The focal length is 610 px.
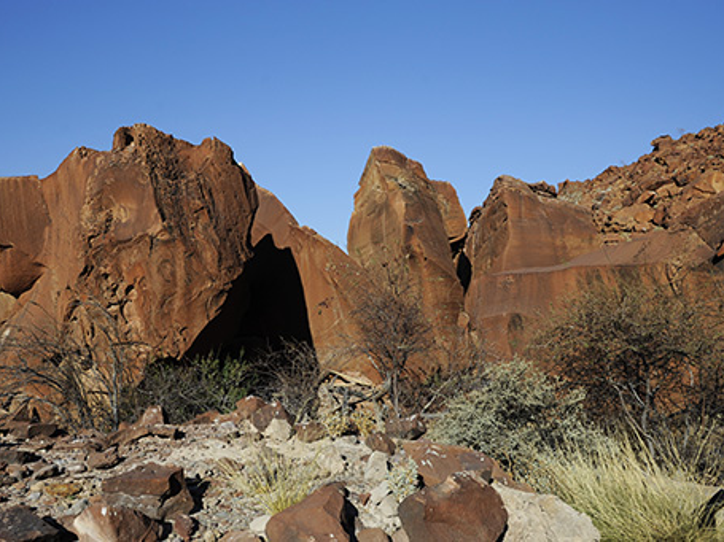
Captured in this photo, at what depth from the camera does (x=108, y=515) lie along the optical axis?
4.28 meters

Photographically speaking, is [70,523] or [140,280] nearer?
[70,523]

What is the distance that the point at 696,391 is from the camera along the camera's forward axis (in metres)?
8.20

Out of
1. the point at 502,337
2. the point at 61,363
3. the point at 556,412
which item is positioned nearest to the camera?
the point at 556,412

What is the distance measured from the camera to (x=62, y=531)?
4.39m

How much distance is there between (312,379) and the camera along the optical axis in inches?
462

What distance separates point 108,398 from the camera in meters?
9.26

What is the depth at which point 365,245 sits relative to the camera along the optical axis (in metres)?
15.4

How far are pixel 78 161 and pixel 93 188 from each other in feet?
2.91

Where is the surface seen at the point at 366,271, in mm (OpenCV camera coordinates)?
(97, 0, 13627)

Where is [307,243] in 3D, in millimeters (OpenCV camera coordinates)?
(-1289, -641, 14420)

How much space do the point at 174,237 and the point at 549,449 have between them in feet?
23.5

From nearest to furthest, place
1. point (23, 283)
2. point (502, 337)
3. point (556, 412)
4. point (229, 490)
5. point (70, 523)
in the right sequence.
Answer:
point (70, 523) < point (229, 490) < point (556, 412) < point (23, 283) < point (502, 337)

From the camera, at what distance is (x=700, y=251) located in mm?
13078

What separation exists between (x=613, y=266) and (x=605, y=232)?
16.2ft

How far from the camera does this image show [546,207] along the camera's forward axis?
55.9ft

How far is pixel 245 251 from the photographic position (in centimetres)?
1199

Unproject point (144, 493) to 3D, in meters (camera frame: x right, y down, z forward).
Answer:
(-1.74, 1.78, 4.80)

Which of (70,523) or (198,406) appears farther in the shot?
(198,406)

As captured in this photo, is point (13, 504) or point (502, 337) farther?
point (502, 337)

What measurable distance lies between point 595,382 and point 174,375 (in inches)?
264

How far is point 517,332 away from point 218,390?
679 centimetres

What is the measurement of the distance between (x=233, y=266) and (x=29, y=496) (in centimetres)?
679
